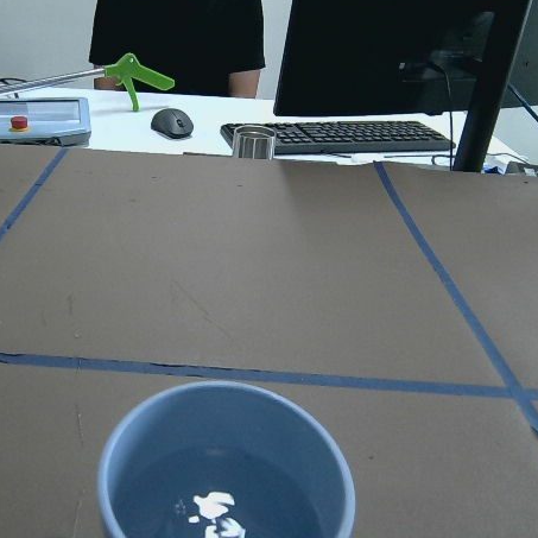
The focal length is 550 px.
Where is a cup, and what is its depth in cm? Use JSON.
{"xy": [223, 460], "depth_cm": 21.1}
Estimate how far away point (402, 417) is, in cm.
33.4
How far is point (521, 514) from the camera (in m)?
0.279
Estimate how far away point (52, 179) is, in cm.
62.0
